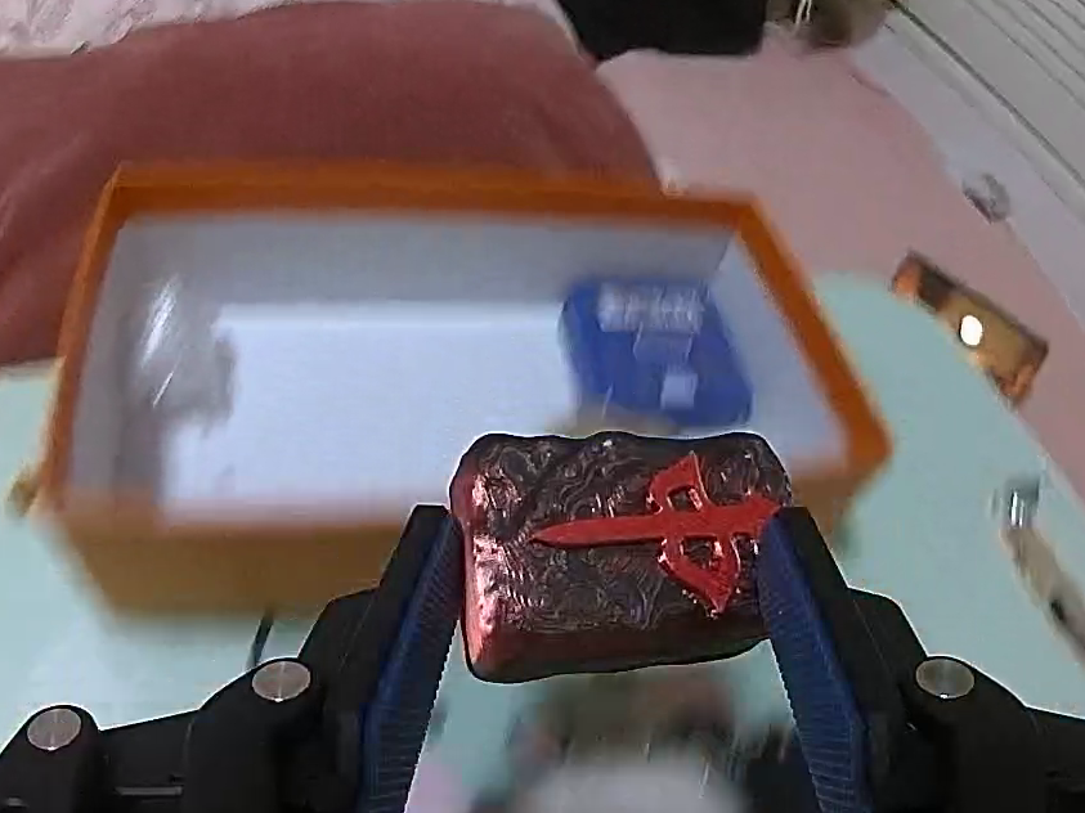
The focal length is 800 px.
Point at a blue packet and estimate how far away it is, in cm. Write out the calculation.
Location: (655, 337)
Edge pixels: (566, 353), (738, 353)
Span in pixels = 738 - 566 = 172 px
Physical span ≈ 6.4 cm
Depth = focal length × physical span / span in pixels = 800 × 6.4 / 172 = 29.8 cm
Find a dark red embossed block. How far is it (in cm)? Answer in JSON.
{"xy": [621, 549], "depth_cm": 11.8}
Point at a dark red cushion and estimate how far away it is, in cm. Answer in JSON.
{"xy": [273, 99], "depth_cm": 28.3}
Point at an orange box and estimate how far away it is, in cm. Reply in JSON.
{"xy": [220, 557], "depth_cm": 17.0}
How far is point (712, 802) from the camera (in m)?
0.18
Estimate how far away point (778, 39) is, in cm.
102.0
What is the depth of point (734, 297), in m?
0.31
